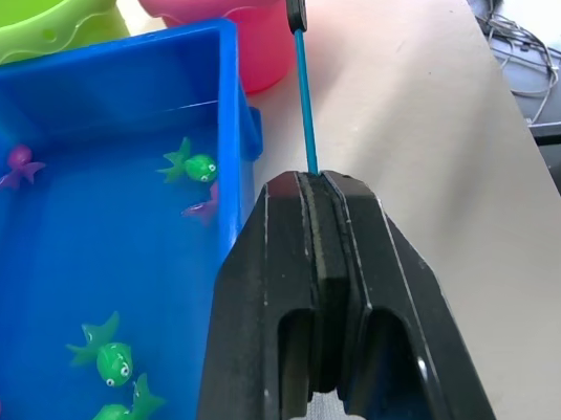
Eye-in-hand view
[request] Nearer to camera: the surface at (76, 374), or the pink bucket seen at (221, 3)? Format: JSON
[reply] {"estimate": "surface at (76, 374)"}
[request] In this picture, how far from the camera is the surface at (383, 155) in m? Format: JSON
[reply] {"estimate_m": 0.264}
[request] Check whether the surface at (149, 51) lies at a greater depth than the surface at (518, 380). Format: JSON
[reply] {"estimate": true}
[request] Estimate how far from the lens the surface at (481, 174) is. Measure in m. Format: JSON
[reply] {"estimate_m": 0.246}
[request] How far away does the surface at (480, 258) sit from the point where this was shot in m? Format: JSON
[reply] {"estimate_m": 0.219}
[request] Give the 3D distance separating the pink bucket seen at (221, 3) and the surface at (383, 155). Measure in m. Format: JSON
[reply] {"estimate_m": 0.136}
